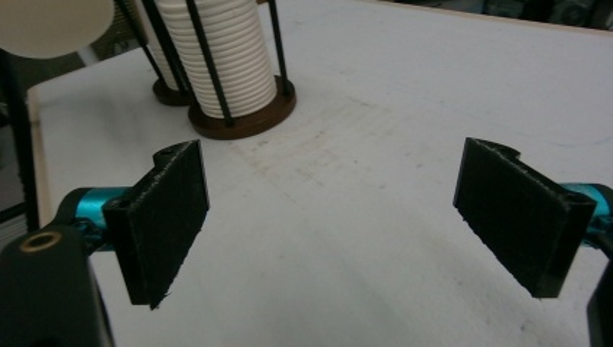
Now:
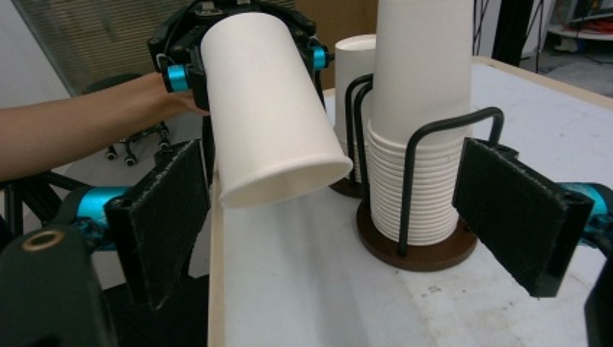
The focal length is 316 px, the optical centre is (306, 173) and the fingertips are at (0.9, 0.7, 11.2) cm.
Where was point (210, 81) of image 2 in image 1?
out of view
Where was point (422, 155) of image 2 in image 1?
[206, 10]
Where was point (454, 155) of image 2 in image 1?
[238, 8]
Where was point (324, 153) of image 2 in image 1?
out of view
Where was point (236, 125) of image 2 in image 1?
out of view
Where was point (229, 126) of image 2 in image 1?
out of view
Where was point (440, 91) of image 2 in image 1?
out of view
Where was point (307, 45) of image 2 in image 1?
out of view
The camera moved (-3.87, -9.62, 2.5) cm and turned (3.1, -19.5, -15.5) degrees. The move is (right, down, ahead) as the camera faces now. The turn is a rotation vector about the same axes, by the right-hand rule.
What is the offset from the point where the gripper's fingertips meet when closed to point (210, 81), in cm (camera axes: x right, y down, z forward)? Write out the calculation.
Match in image 1: out of view, so can't triangulate
Depth ≈ 16.4 cm
Right of the camera = (x - centre x) * depth / focal length = (210 - 306) * 16.4 / 316 = -5.0 cm
Down from the camera = (y - centre y) * depth / focal length = (81 - 173) * 16.4 / 316 = -4.8 cm
From the fingertips = (right, down, depth) - fingertips = (-5.0, -4.8, 16.4) - (0.9, 0.7, 11.2) = (-5.9, -5.5, 5.2) cm
Would the fingertips close on that exact spot? no
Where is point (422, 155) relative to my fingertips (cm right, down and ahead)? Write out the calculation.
Match in image 1: (206, 10)
Lens distortion: small
Without the rotation = (206, 10) rotated by (-3.1, 19.5, 15.5) degrees = (359, 29)
Shift in y = 29 - 155 = -126 px
Pixels from centre = 29 - 173 = -144 px
Depth = (focal length * move down - pixels from centre * move ahead) / shift = (316 * (-9.62) - (-144) * 2.5) / (-126) = (-3039.92 - (-360)) / (-126) = -2679.92 / (-126) = 21.3 cm
Right of the camera = (x - centre x) * depth / focal length = (422 - 306) * 21.3 / 316 = 7.8 cm
Down from the camera = (y - centre y) * depth / focal length = (155 - 173) * 21.3 / 316 = -1.2 cm
From the fingertips = (right, down, depth) - fingertips = (7.8, -1.2, 21.3) - (0.9, 0.7, 11.2) = (6.9, -1.9, 10.1) cm
Would the fingertips close on that exact spot? no
